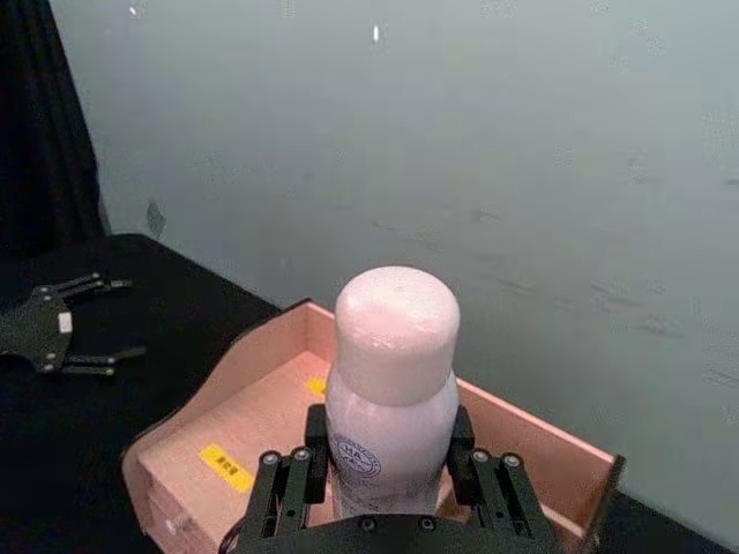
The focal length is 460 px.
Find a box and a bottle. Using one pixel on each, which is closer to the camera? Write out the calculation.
Box: pixel (188, 491), depth ~ 30.3 cm
Bottle: pixel (390, 395), depth ~ 11.8 cm
Compare the depths: 11.8 < 30.3
Answer: bottle
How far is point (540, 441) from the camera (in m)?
0.30
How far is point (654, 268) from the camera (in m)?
0.34
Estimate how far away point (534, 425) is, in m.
0.30
